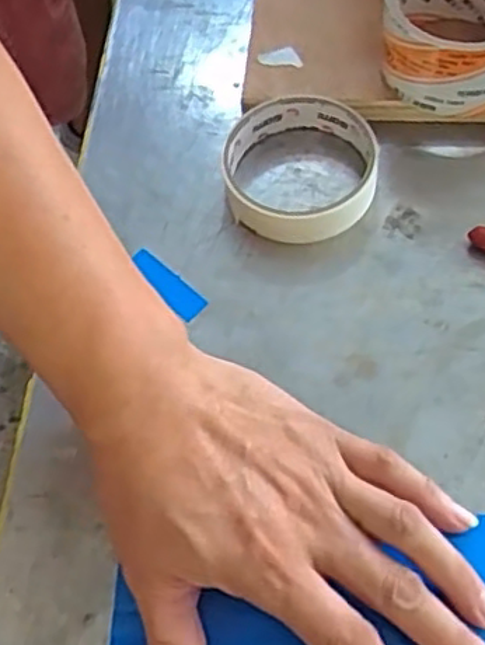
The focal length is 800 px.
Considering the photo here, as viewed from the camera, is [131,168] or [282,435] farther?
[131,168]

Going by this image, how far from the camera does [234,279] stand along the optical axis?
0.416m

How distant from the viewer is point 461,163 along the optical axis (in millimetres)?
438

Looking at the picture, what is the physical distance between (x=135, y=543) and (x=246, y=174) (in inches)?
8.24

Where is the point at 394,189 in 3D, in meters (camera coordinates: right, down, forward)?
(0.084, -0.074, 0.433)

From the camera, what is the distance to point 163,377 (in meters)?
0.335

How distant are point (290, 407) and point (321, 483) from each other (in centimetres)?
3.8

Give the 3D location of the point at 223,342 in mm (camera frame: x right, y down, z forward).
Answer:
(-9, 9, 405)

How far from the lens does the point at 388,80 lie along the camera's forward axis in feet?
1.436

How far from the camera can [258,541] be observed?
1.036 ft

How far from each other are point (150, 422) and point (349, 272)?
14.0cm

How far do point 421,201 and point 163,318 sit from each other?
6.59 inches

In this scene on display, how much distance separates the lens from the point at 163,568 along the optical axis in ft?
1.069

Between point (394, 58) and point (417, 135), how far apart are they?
2.23 inches

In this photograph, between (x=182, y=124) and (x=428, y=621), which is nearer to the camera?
(x=428, y=621)

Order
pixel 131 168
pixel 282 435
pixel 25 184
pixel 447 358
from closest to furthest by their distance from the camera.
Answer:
pixel 25 184
pixel 282 435
pixel 447 358
pixel 131 168

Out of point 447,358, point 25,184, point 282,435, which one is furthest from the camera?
point 447,358

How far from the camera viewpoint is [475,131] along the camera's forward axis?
44.3cm

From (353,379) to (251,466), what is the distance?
0.259ft

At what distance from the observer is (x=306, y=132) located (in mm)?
460

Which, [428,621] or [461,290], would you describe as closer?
[428,621]

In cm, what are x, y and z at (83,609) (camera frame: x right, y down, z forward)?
(-6.5, 11.8, 35.3)

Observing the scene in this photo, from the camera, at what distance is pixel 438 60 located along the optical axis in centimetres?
39.4
